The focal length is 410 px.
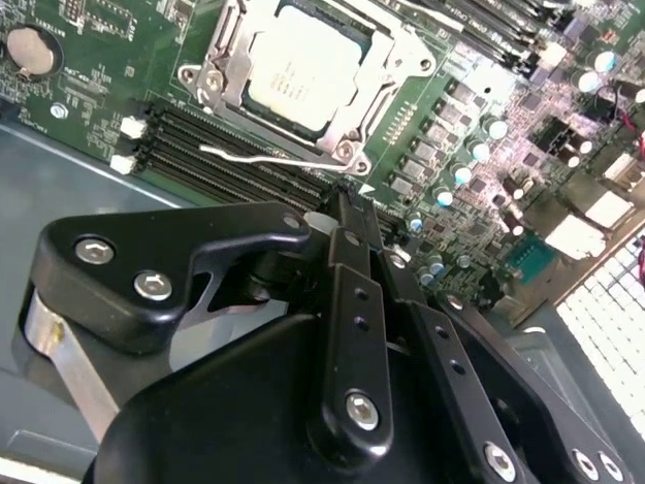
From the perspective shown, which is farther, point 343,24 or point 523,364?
point 343,24

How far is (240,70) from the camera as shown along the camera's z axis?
18.3cm

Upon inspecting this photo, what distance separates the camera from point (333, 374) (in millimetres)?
69

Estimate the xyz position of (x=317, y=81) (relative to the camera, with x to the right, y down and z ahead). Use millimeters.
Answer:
(-2, -73, 183)

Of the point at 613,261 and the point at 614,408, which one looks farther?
the point at 613,261

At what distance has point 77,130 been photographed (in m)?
0.21

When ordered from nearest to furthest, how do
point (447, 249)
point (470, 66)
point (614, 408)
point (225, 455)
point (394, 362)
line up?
1. point (225, 455)
2. point (394, 362)
3. point (614, 408)
4. point (470, 66)
5. point (447, 249)

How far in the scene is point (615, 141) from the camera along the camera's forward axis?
19.8 centimetres

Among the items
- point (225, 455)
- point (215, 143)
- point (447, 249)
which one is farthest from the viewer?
point (447, 249)

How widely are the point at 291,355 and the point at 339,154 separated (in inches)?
5.53

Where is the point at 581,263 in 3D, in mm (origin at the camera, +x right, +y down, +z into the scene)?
(130, 11, 205)

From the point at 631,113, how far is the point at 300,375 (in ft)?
0.68

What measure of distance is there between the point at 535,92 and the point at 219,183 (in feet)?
0.53

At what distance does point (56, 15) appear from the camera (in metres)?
0.18

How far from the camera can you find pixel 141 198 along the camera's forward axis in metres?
0.21

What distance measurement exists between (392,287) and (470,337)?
0.080 feet

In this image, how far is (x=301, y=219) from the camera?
4.72 inches

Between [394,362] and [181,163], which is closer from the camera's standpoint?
[394,362]

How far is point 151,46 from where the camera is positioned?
0.607 ft

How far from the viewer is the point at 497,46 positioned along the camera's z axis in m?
0.18

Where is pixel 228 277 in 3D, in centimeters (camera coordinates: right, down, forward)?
(-2.5, 0.9, 11.1)

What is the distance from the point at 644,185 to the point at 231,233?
0.654 ft

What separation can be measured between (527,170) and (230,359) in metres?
0.19
